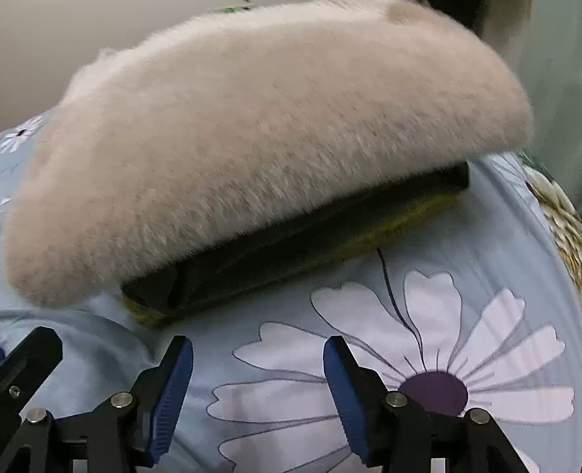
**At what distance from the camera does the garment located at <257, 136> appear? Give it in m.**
About 0.11 m.

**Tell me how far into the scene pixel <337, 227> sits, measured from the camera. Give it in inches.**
About 7 in.

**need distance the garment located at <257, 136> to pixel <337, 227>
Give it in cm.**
About 8 cm.

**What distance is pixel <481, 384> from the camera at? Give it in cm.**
About 15 cm.

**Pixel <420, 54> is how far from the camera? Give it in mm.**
About 140 mm.

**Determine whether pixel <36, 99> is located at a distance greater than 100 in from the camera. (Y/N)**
N.

